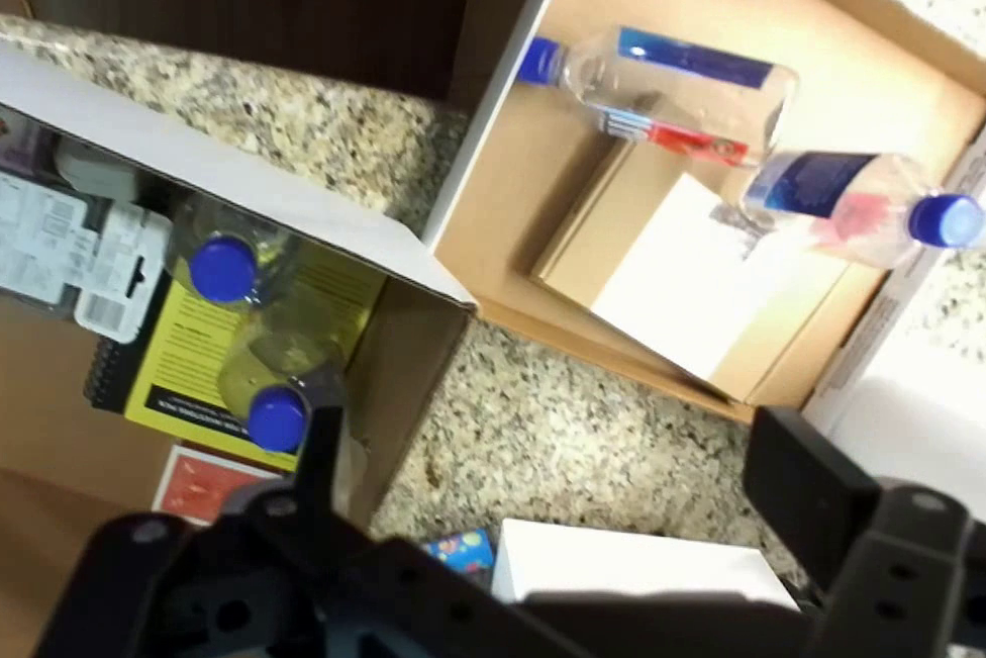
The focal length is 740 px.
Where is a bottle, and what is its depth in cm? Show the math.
Position in the image: (691, 97)
Edge pixels: (524, 57), (779, 121)
Size in pixels = sqrt((779 - 524)**2 + (121 - 57)**2) = 263 px
Actual size ~ 17.3 cm
Depth = focal length * actual size / size in pixels = 740 * 17.3 / 263 = 48.7 cm
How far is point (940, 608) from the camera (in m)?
0.09
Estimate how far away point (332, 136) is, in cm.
54.5
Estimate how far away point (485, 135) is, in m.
0.52
